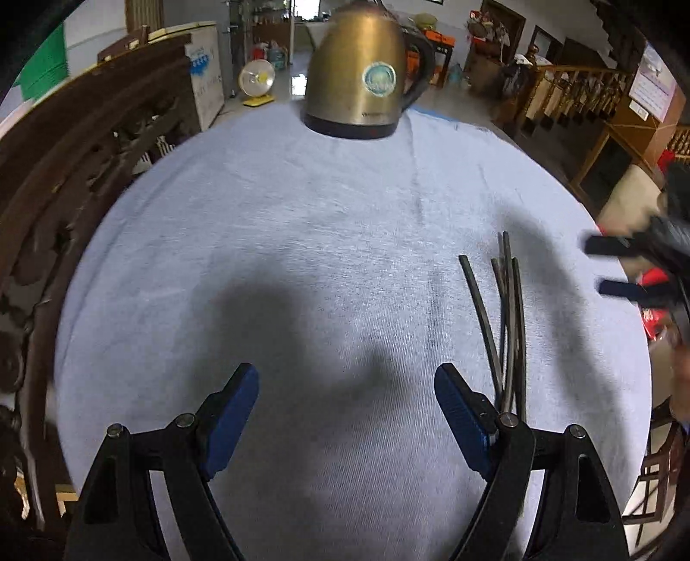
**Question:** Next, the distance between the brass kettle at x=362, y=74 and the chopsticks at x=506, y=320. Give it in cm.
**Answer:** The segment joining the brass kettle at x=362, y=74 and the chopsticks at x=506, y=320 has a length of 33.8 centimetres.

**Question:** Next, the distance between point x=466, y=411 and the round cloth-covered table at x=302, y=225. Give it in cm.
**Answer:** The segment joining point x=466, y=411 and the round cloth-covered table at x=302, y=225 has a length of 20.4 centimetres.

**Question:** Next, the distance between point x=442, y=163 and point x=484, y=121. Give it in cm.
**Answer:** The segment joining point x=442, y=163 and point x=484, y=121 has a length of 294.8 centimetres.

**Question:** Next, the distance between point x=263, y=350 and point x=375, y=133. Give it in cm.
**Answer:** The segment joining point x=263, y=350 and point x=375, y=133 has a length of 33.9 centimetres.

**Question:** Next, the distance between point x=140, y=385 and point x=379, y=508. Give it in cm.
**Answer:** The segment joining point x=140, y=385 and point x=379, y=508 has a length of 18.9 centimetres.

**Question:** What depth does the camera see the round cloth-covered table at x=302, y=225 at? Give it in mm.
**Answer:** The z-distance from the camera to the round cloth-covered table at x=302, y=225 is 234 millimetres.

